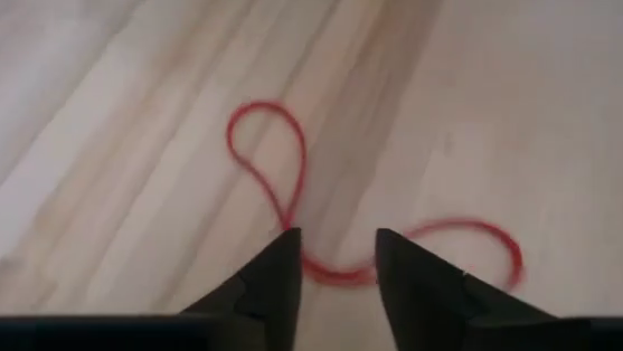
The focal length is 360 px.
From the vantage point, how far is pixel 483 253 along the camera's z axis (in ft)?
0.429

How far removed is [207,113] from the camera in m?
0.159

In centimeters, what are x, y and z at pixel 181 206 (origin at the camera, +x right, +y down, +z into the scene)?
(-5.1, 1.2, 14.2)

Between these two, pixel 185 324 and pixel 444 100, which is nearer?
pixel 185 324

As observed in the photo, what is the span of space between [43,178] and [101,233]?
38 millimetres

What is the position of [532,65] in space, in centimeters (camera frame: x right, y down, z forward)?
(10.0, -5.0, 16.4)

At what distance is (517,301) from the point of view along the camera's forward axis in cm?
6.3

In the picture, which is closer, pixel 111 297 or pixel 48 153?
pixel 111 297

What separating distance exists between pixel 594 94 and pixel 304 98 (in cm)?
12.5

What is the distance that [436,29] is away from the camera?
174mm

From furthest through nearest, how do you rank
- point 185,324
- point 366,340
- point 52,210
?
point 52,210 > point 366,340 > point 185,324

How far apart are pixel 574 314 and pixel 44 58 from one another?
249 millimetres

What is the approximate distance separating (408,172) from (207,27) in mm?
120

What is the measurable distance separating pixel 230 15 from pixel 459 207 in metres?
0.141

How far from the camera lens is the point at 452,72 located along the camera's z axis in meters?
0.164

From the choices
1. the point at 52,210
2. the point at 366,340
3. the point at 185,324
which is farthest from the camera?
the point at 52,210

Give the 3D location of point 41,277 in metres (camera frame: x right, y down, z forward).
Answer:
(-0.100, 0.038, 0.131)

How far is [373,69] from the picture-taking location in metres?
0.166

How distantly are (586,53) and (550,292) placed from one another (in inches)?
4.45

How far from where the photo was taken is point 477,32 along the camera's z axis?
0.567 ft

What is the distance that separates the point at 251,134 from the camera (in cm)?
15.4

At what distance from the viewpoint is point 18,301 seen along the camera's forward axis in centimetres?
12.8

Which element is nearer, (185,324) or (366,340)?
(185,324)
